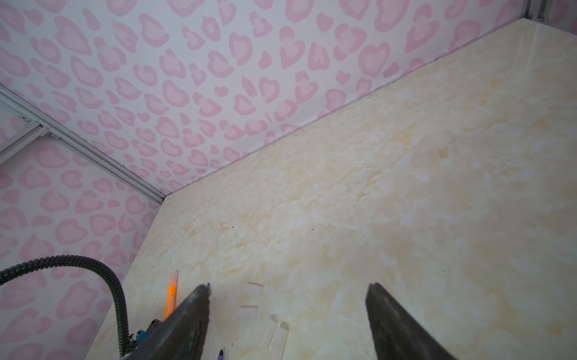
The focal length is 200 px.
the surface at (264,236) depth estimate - 42.0 cm.
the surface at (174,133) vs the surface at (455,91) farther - The surface at (174,133).
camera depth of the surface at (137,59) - 50.6 cm.
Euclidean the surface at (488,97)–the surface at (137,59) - 75.2 cm.
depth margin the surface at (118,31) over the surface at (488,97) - 12.7 cm.
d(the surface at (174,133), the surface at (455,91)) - 73.5 cm.
